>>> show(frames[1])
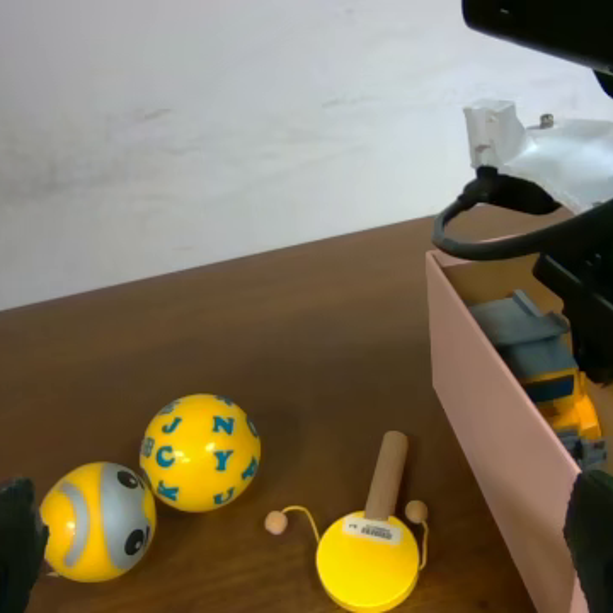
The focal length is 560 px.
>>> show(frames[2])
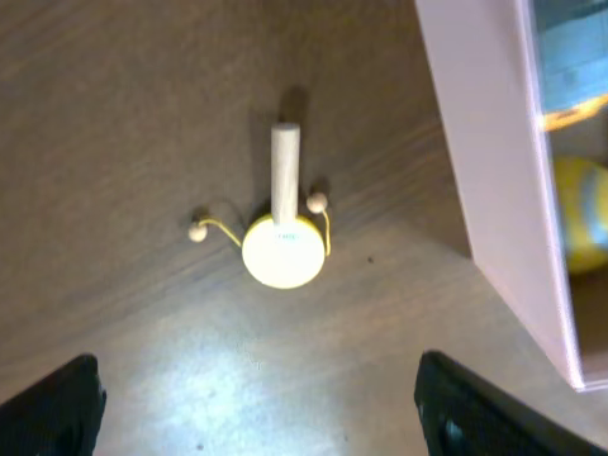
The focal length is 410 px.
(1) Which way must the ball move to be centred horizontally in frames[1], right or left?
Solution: Right.
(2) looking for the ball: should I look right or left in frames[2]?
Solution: Right.
